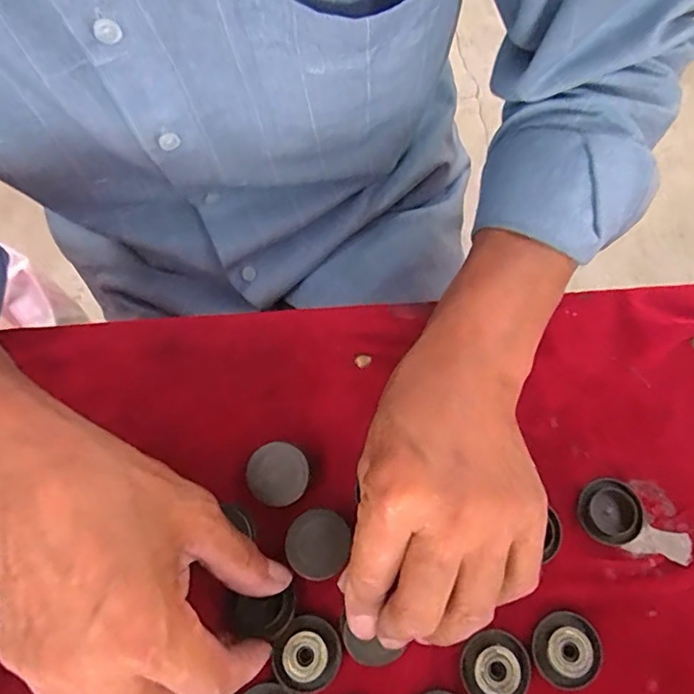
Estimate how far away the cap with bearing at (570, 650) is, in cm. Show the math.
Endpoints: (566, 610), (566, 690)
Real size ≈ 3.9 cm
Apparent size = 690 - 610 = 80 px
Focal length ≈ 530 px
Depth = focal length * real size / apparent size = 530 * 3.9 / 80 = 25.8 cm
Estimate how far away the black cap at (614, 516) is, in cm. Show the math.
Endpoints: (610, 477), (610, 546)
Real size ≈ 3.6 cm
Apparent size = 546 - 477 = 69 px
Depth = focal length * real size / apparent size = 530 * 3.6 / 69 = 27.7 cm
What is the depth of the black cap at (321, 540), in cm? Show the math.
Endpoints: (317, 508), (317, 581)
Real size ≈ 3.7 cm
Apparent size = 581 - 508 = 73 px
Depth = focal length * real size / apparent size = 530 * 3.7 / 73 = 26.9 cm
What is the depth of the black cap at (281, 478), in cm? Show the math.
Endpoints: (277, 441), (277, 507)
Real size ≈ 3.6 cm
Apparent size = 507 - 441 = 66 px
Depth = focal length * real size / apparent size = 530 * 3.6 / 66 = 28.9 cm
